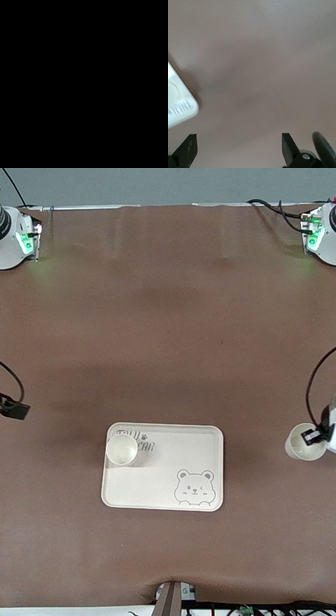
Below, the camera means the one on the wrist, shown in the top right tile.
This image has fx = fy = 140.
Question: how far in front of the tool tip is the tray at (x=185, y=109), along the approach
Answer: 23.1 cm

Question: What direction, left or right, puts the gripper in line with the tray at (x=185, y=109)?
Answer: Left

